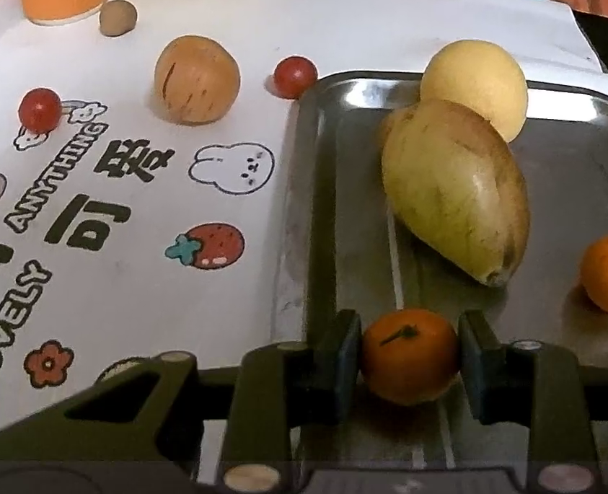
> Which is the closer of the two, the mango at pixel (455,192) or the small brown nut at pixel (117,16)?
the mango
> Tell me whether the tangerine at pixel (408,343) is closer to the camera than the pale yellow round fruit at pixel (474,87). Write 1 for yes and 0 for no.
1
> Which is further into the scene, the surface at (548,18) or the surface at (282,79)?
the surface at (548,18)
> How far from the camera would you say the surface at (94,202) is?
22.7 cm
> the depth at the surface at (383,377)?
14.2 cm
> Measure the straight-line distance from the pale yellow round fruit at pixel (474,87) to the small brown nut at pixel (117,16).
26.4 cm
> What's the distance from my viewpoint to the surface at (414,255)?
21.0 cm
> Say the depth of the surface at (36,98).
25.3 cm
